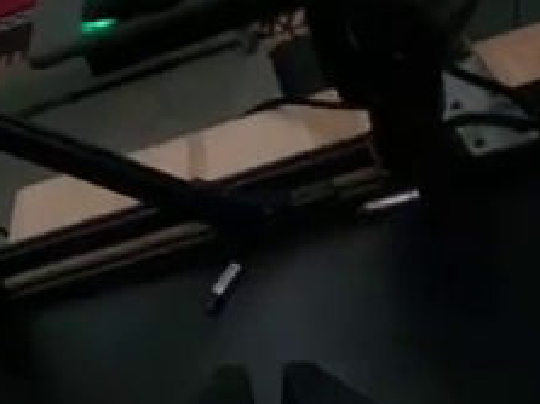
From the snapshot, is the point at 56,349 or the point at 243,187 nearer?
the point at 56,349

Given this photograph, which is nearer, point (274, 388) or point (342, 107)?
point (274, 388)

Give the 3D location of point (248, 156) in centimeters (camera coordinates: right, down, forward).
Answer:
(-2.1, -4.0, 70.4)

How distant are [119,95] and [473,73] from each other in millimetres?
2103

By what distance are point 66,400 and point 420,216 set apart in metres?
0.284

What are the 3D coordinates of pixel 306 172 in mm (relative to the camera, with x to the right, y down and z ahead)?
(27, -23, 642)

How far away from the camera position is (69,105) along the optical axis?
270.6 centimetres

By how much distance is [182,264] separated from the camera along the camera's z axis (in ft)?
1.991

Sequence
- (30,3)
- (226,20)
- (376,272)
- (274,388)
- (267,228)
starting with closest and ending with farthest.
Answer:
(274,388)
(376,272)
(267,228)
(226,20)
(30,3)

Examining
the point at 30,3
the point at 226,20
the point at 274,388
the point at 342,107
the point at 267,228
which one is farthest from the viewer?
the point at 30,3

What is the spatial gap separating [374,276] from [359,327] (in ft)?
0.152

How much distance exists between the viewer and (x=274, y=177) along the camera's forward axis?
64.4 centimetres

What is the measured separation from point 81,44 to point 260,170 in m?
0.304

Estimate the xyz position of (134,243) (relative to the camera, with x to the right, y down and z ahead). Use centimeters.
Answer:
(-11.1, 3.3, 62.8)

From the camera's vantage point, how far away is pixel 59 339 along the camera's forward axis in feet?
1.889

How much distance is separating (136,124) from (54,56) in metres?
1.628

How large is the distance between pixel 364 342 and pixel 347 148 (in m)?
0.196

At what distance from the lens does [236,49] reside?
104.87 inches

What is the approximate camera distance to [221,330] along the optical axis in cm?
54.3

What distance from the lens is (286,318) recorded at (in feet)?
1.761

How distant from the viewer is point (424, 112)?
572 millimetres

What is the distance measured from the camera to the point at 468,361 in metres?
0.474

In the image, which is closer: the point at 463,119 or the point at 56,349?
the point at 56,349
